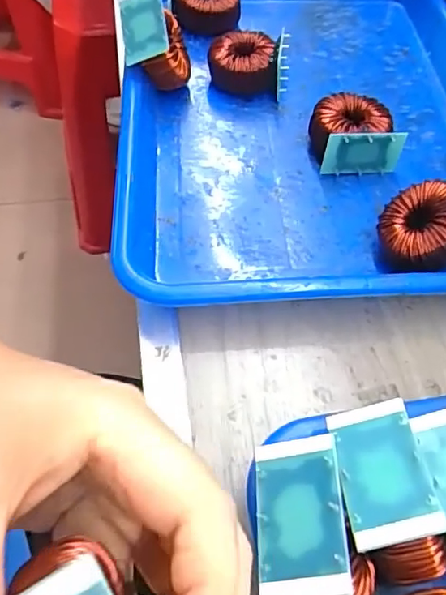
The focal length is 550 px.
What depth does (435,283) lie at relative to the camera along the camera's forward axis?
10.62 inches

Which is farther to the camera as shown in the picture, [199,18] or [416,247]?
[199,18]

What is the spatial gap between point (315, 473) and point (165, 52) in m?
0.272

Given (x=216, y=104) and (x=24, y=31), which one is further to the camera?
(x=24, y=31)

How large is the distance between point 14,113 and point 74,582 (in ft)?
5.019

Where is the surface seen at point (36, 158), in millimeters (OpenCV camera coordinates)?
(-504, -378, 1490)

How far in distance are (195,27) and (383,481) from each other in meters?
0.358

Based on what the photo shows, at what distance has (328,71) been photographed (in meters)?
0.406

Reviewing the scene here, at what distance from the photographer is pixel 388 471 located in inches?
7.61

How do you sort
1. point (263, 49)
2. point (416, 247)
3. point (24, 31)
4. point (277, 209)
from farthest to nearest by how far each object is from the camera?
point (24, 31)
point (263, 49)
point (277, 209)
point (416, 247)

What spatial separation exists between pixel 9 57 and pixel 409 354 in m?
1.388

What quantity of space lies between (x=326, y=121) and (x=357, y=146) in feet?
0.087

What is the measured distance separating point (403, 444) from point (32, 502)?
0.125 metres

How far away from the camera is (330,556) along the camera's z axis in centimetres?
17.5

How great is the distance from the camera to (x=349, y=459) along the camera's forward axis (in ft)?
0.662

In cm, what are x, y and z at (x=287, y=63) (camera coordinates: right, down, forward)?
(4.9, -17.6, 39.9)

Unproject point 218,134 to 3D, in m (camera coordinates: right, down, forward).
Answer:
(-0.003, -0.110, 0.363)

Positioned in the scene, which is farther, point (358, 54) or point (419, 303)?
point (358, 54)

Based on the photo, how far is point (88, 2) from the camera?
0.879 metres

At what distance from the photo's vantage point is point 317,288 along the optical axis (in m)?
0.268

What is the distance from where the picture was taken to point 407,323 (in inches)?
11.49

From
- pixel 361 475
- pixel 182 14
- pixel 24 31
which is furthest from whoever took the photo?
pixel 24 31

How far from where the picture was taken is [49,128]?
4.722 ft
